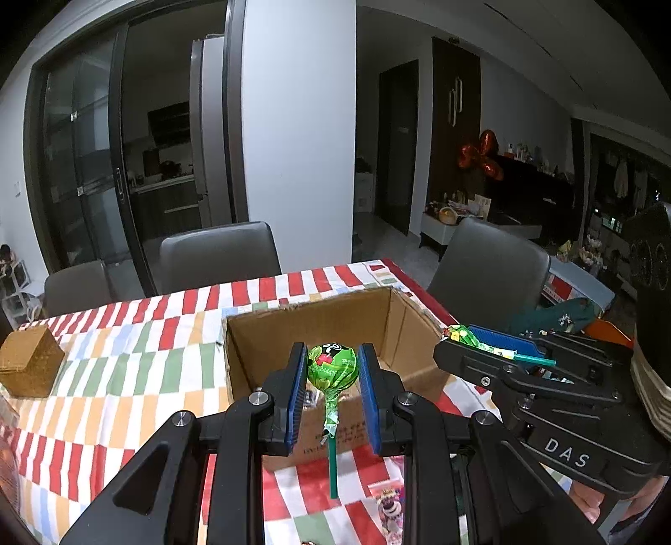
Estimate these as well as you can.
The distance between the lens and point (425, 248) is 263.4 cm.
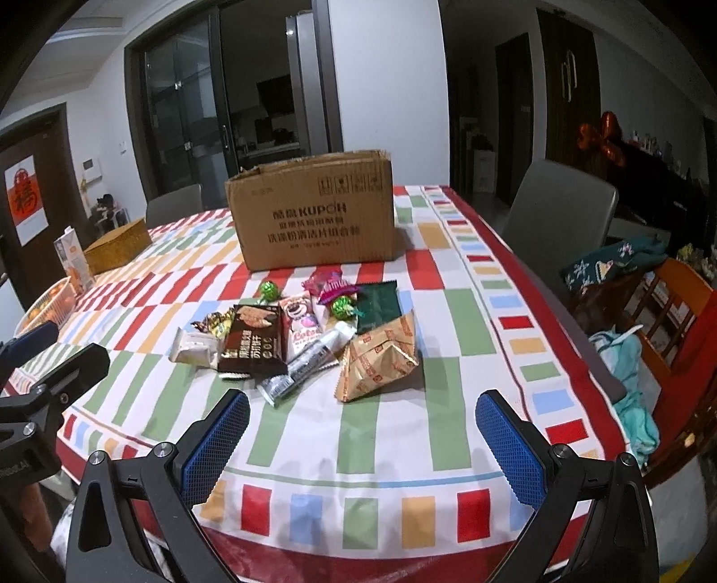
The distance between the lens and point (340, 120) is 125.1 cm.
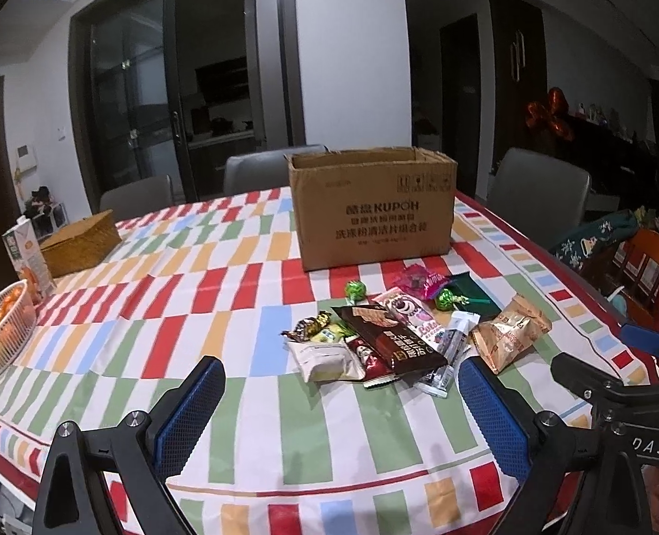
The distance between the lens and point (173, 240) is 58.8 cm.
